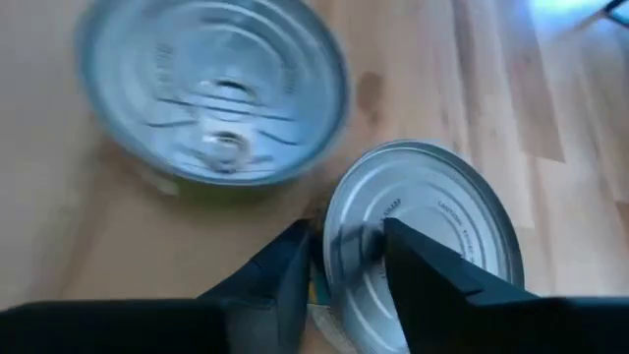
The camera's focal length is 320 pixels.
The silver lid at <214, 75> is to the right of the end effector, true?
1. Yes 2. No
2
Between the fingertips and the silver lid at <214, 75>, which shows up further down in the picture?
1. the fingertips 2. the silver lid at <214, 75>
1
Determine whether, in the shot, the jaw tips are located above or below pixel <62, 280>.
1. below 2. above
2
